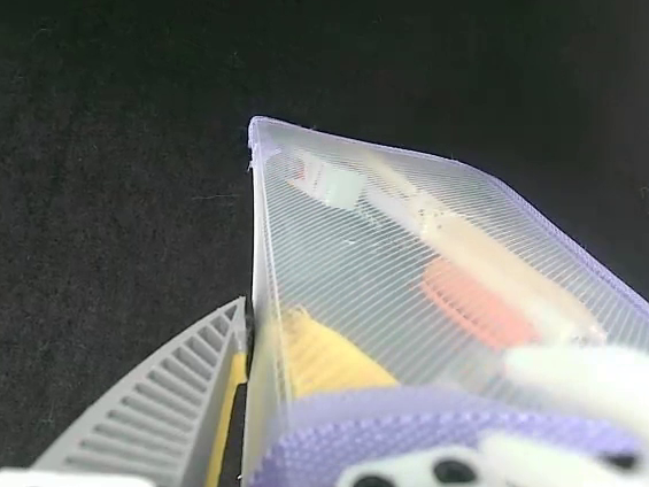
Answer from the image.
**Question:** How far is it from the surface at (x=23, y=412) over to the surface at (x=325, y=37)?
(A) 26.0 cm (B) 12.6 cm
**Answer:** A

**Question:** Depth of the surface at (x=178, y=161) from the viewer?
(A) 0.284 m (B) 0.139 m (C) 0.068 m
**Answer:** A

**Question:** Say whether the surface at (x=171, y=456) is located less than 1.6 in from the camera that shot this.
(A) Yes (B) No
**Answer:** B

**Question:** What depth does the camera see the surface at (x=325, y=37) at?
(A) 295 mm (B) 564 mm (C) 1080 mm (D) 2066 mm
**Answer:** A

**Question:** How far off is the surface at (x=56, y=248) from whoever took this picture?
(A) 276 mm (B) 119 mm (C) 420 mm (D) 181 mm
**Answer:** A

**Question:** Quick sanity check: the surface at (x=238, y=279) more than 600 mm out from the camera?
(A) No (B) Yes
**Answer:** A

